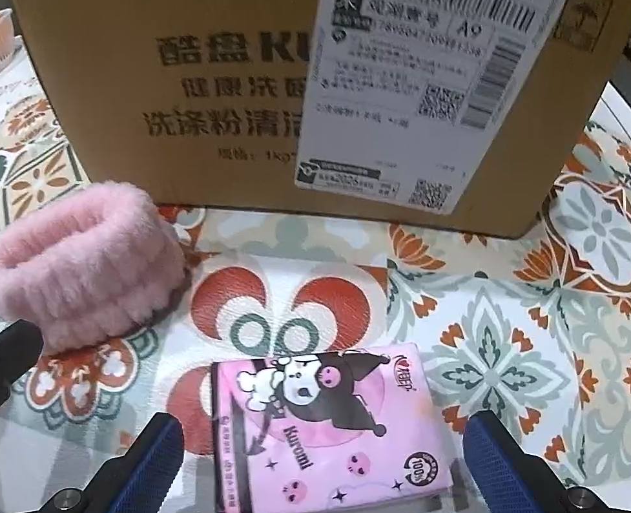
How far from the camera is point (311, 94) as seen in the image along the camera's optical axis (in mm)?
136

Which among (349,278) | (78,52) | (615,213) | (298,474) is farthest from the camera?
(615,213)

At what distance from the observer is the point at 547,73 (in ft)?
0.363

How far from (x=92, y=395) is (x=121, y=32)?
0.464 feet

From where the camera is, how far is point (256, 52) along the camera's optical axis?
12.3cm

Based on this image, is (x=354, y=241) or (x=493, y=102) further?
(x=354, y=241)

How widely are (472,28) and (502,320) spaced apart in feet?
0.394

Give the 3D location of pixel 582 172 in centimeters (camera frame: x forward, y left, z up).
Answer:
(23.0, -18.5, 6.5)

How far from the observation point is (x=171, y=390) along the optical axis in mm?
142

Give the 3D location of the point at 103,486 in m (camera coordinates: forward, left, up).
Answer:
(0.070, 0.049, -0.050)

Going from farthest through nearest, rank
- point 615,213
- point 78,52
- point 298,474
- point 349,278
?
point 615,213
point 349,278
point 78,52
point 298,474

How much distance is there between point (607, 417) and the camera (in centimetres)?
13.1

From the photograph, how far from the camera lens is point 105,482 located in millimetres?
71

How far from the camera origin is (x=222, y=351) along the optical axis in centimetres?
15.2

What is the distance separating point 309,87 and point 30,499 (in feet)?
0.641

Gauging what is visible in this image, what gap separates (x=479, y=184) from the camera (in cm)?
16.0

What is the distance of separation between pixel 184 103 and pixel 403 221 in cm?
11.2

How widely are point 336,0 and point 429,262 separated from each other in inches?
4.70

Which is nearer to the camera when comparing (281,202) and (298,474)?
(298,474)

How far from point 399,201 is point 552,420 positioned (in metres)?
0.117

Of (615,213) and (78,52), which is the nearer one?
(78,52)

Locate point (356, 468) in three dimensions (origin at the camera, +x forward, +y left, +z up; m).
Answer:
(0.101, -0.012, -0.059)

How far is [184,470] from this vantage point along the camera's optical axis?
0.123 m
